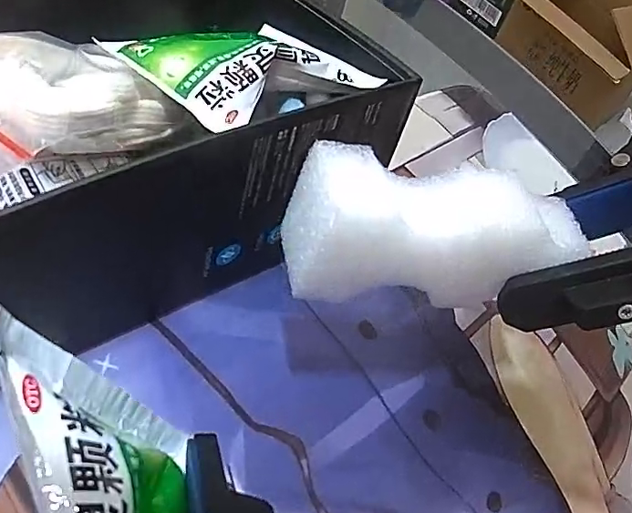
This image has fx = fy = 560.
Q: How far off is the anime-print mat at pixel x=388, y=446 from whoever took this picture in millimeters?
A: ~188 millimetres
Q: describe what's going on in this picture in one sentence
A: a piece of white foam is by a dark gripper finger over a printed mat, with a black box of packets and a plastic bag behind it and another green and white packet at the lower left.
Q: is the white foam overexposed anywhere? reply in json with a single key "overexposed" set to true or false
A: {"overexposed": true}
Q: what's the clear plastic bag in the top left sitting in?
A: it's sitting in the open black box.
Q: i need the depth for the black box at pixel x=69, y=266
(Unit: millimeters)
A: ~136 millimetres
